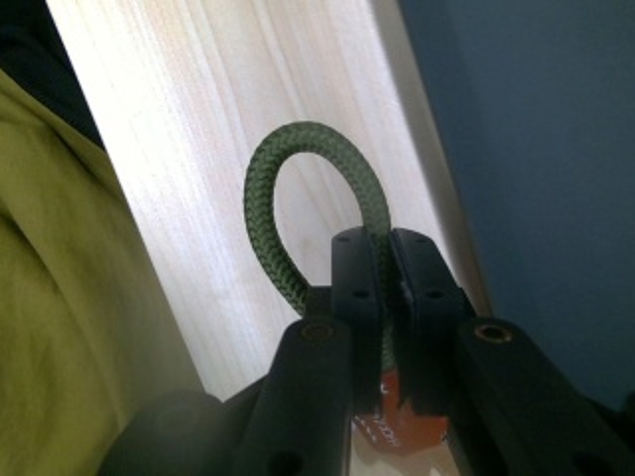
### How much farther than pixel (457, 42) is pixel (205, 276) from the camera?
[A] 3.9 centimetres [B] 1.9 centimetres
[A] 3.9 centimetres

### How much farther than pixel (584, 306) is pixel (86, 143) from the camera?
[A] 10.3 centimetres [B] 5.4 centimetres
[A] 10.3 centimetres

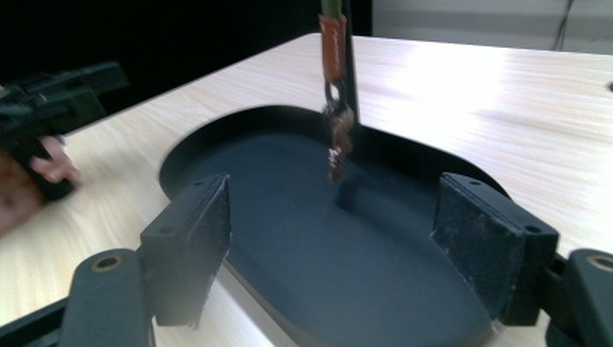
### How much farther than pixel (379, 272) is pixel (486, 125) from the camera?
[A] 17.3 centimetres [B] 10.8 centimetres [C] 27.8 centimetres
[B] 10.8 centimetres

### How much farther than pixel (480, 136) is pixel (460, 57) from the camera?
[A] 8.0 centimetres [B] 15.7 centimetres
[B] 15.7 centimetres

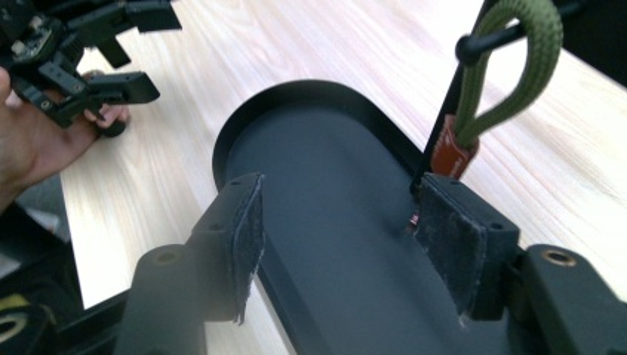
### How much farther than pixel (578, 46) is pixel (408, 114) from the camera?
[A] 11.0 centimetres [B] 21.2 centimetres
[B] 21.2 centimetres

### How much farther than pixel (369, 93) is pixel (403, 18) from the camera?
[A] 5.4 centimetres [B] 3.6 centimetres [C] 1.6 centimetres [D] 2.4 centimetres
[A] 5.4 centimetres

